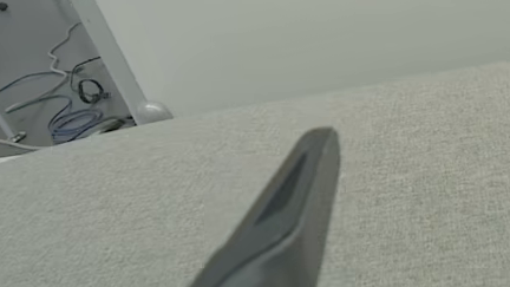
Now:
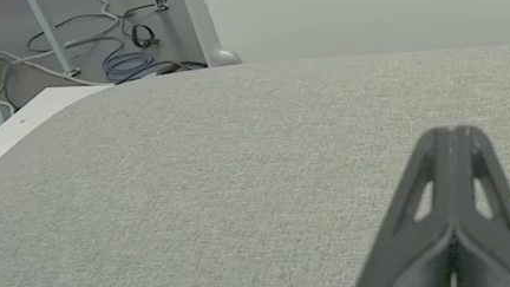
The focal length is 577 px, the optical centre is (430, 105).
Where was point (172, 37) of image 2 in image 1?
[114, 91]
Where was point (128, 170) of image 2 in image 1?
out of view
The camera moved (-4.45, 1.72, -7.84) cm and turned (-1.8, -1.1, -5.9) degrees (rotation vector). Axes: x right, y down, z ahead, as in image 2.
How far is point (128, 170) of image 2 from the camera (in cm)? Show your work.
Same point in image 1: out of view, so can't triangulate
Depth by eye ≈ 37.7 cm
